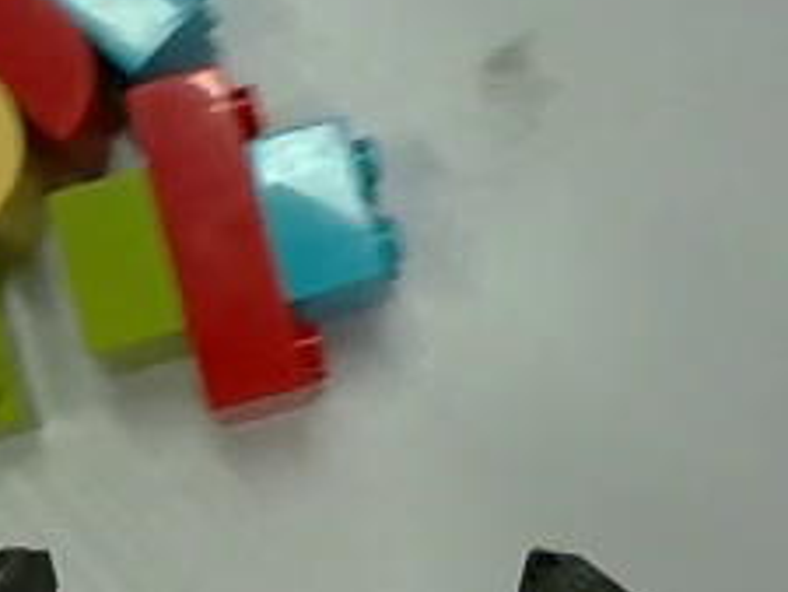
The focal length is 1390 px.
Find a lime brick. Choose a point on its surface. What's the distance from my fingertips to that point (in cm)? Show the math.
Where the fingertips would meet: pixel (282, 580), depth ~ 14.9 cm
Lime brick: pixel (120, 267), depth ~ 25.3 cm
Forward = object depth - fingertip depth = 25.3 - 14.9 = 10.4 cm
Right of the fingertips ~ -3.0 cm
Down from the fingertips ~ -4.3 cm
Straight-line distance = sqrt(forward**2 + right**2 + down**2) = sqrt(10.4**2 + (-3.0)**2 + (-4.3)**2) = 11.6 cm
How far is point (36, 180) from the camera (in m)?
0.268
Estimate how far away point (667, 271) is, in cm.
28.2
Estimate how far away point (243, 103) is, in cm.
25.9
